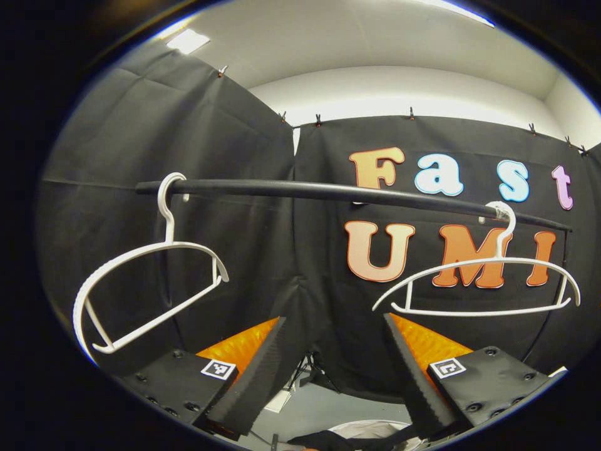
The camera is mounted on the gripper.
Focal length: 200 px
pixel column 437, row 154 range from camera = 73.9 centimetres.
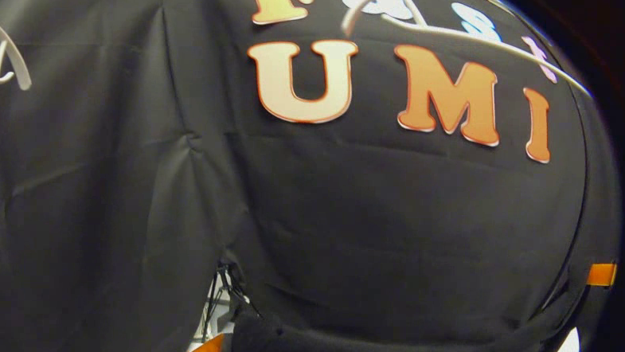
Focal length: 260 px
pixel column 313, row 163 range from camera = 85.8 centimetres.
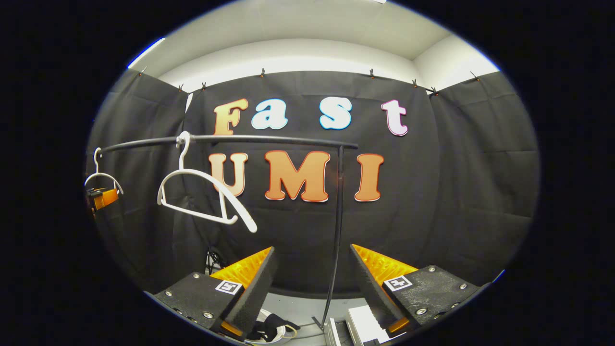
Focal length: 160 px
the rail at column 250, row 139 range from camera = 33.2 centimetres.
